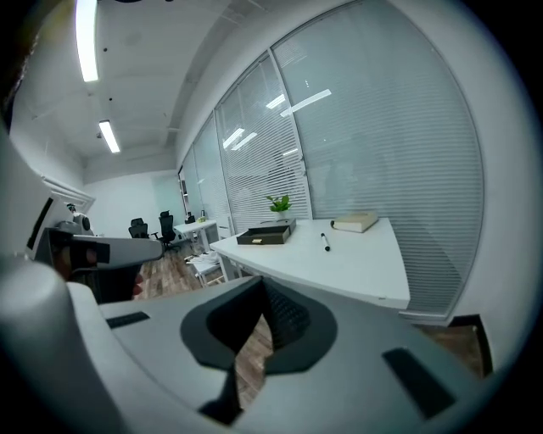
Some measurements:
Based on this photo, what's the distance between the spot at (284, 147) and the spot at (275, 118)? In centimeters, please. 27 cm
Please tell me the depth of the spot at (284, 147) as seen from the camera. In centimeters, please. 90 cm
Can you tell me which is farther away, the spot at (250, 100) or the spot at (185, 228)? the spot at (185, 228)
